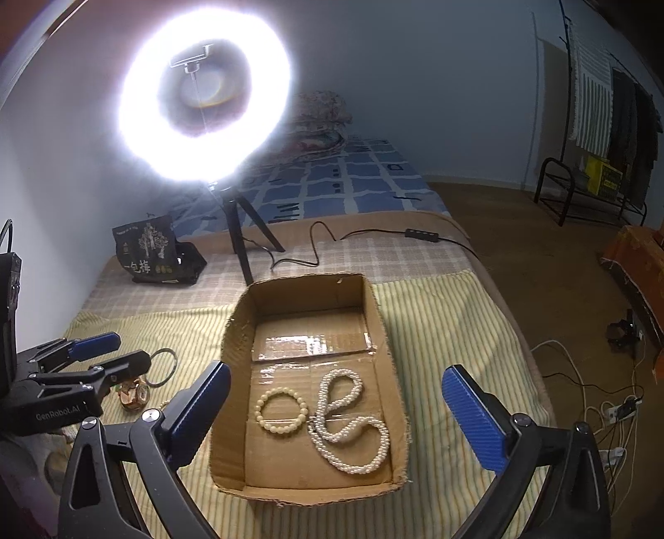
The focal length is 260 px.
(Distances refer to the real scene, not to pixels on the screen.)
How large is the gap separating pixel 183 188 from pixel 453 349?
1.216 metres

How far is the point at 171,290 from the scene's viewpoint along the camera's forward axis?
0.453 m

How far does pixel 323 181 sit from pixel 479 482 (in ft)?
2.932

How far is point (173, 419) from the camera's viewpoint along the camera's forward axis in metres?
0.065

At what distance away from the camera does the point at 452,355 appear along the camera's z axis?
29.5 cm

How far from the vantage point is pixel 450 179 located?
157.1 centimetres

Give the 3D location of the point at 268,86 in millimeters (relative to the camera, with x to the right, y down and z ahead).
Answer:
(-89, -274, 258)

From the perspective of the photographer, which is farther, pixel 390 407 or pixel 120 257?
pixel 120 257

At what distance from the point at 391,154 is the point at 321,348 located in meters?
1.054

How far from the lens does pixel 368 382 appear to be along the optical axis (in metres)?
0.284

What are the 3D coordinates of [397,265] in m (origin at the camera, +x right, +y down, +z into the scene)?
(0.112, -0.041, 0.440)

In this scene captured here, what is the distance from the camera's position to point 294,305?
36.1cm

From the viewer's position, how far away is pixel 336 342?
32.8 cm

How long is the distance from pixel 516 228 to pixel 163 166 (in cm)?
152.8

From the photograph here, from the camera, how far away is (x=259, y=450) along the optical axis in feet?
0.752

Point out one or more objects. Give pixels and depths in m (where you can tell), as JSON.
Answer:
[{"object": "dark bangle", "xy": [164, 366]}, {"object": "long white pearl necklace", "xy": [352, 430]}, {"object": "cream bead bracelet", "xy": [282, 410]}, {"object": "open cardboard box", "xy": [379, 331], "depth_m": 0.280}, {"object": "black tripod", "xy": [237, 237], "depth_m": 0.415}]

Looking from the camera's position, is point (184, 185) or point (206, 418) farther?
point (184, 185)

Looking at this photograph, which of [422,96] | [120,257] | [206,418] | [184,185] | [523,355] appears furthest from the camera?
[422,96]
